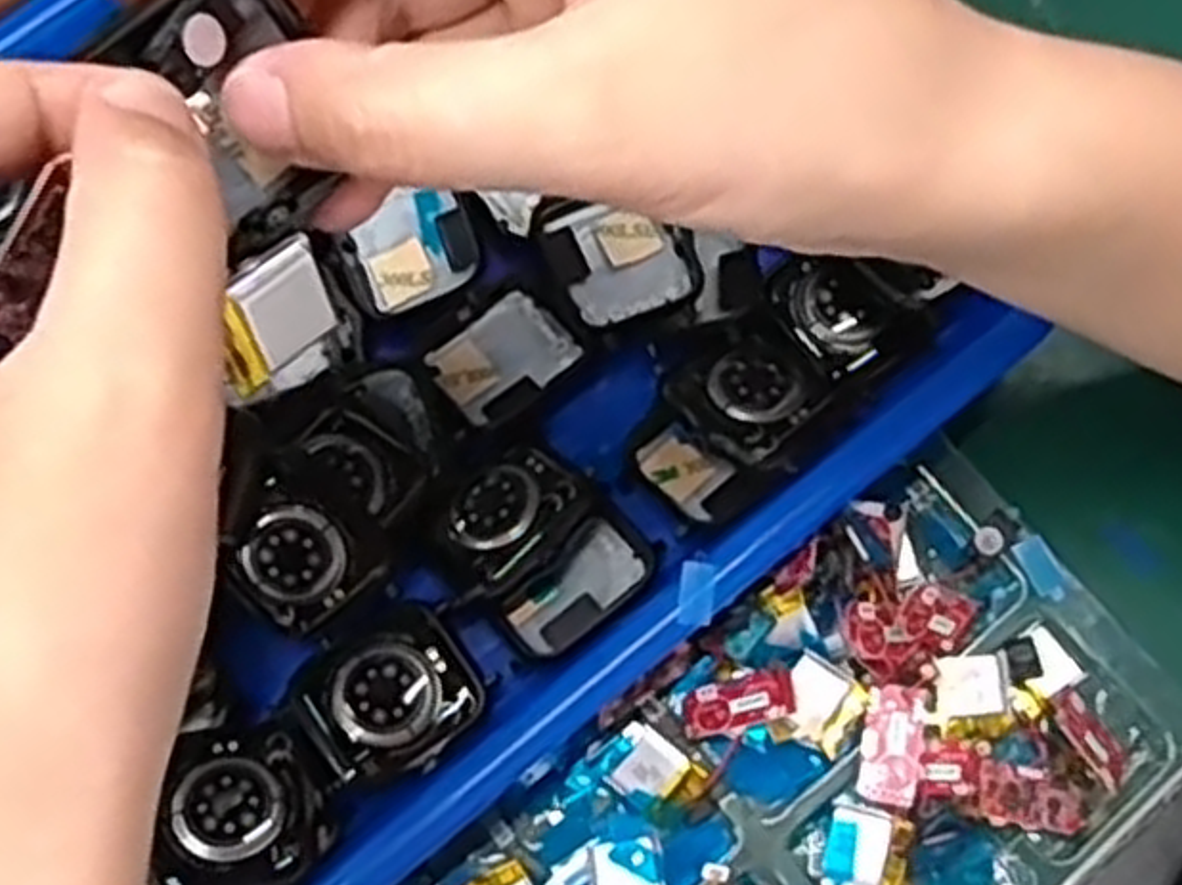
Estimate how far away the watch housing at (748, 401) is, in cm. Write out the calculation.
Opposite edges: (687, 353), (785, 451)
Physical size ≈ 3.5 cm
Apparent size = sqrt((785 - 687)^2 + (451 - 353)^2) = 139 px
Focal length ≈ 1290 px
Distance = focal length * physical size / apparent size = 1290 * 3.5 / 139 = 32.5 cm
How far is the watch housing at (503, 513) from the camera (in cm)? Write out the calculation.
Opposite edges: (450, 583), (579, 474)
Physical size ≈ 4.2 cm
Apparent size = sqrt((579 - 450)^2 + (583 - 474)^2) = 169 px
Distance = focal length * physical size / apparent size = 1290 * 4.2 / 169 = 32.1 cm
